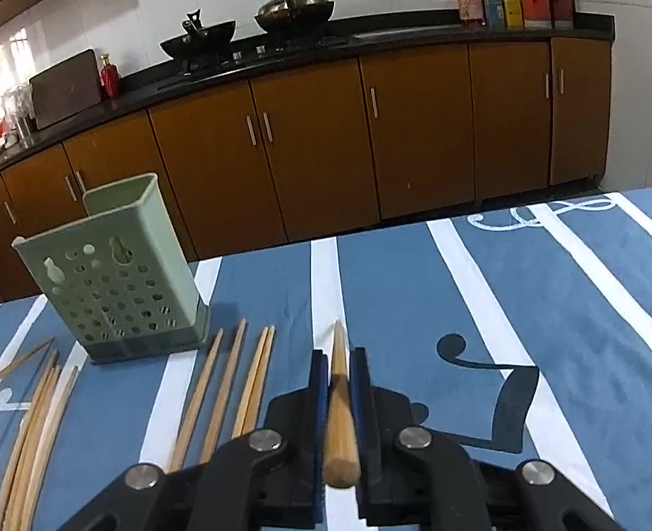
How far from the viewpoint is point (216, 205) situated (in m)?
1.456

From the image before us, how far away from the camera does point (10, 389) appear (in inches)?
12.26

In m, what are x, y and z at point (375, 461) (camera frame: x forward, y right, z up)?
(0.072, 0.010, -0.039)

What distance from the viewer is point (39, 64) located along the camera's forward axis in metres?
1.468

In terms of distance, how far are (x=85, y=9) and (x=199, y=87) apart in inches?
39.60

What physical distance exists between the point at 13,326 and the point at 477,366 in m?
0.542

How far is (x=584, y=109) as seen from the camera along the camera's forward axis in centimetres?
137.5

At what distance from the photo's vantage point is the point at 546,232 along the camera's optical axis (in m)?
0.385

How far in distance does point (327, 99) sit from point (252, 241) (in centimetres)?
62.2

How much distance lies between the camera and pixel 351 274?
381mm

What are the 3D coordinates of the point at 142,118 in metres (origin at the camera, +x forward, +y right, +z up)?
(1.230, -0.647, 0.514)

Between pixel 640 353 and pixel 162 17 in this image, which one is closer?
pixel 640 353

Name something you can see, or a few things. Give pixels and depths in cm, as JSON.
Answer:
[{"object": "holder", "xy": [113, 276], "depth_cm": 28.0}]

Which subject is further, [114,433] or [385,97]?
[385,97]

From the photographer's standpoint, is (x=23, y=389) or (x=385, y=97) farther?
(x=385, y=97)

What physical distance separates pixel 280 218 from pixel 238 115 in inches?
17.03

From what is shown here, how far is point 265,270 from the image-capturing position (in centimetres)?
41.1

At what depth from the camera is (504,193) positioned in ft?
5.178
